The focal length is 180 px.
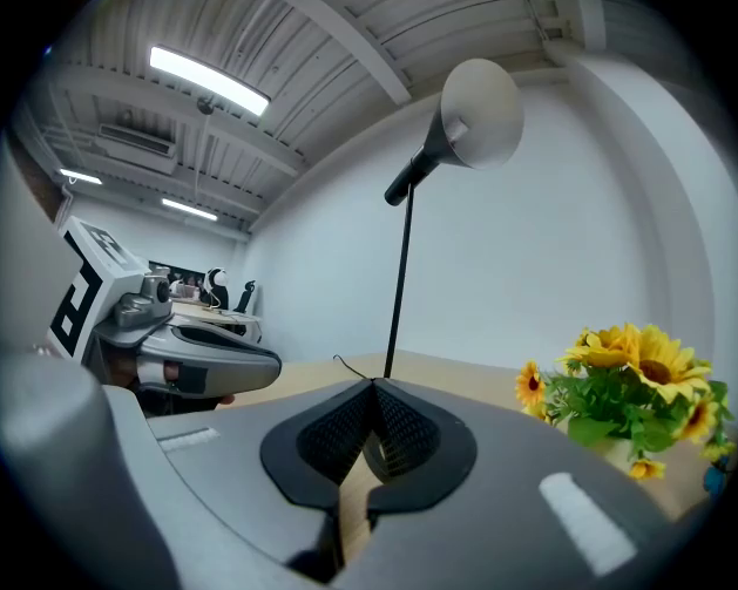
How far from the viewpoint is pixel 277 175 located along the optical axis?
2.903 metres

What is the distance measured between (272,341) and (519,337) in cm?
241.4

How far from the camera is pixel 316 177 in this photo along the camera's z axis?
2.093m

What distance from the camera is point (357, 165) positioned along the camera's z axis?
1528 mm

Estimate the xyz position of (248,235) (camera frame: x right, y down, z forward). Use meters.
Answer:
(-3.566, -1.754, 4.499)

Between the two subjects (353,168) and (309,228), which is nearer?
(353,168)

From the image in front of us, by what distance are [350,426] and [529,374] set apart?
0.457 ft

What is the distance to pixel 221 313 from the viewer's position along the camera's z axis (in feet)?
4.342

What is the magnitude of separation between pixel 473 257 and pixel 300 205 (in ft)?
7.582

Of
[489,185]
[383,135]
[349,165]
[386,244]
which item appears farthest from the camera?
[349,165]

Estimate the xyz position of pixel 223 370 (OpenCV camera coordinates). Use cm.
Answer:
(-9.4, 4.9, 9.1)

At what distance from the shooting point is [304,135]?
6.611 ft

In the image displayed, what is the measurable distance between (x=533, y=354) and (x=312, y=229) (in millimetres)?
2049

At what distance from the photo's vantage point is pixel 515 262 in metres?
0.618

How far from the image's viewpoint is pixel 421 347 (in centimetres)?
83.2

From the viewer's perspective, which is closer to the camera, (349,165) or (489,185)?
(489,185)

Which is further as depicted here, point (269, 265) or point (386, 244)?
point (269, 265)

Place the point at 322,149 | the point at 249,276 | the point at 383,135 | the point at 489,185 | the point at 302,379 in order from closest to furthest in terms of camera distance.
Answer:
the point at 302,379 < the point at 489,185 < the point at 383,135 < the point at 322,149 < the point at 249,276

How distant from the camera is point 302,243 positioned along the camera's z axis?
193.5 centimetres

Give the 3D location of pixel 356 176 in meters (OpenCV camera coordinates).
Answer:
(-0.126, -1.131, 1.500)

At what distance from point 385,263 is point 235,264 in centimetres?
510.7

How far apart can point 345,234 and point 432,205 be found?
29.70 inches

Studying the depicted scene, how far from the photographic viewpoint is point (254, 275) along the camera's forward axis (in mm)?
3110
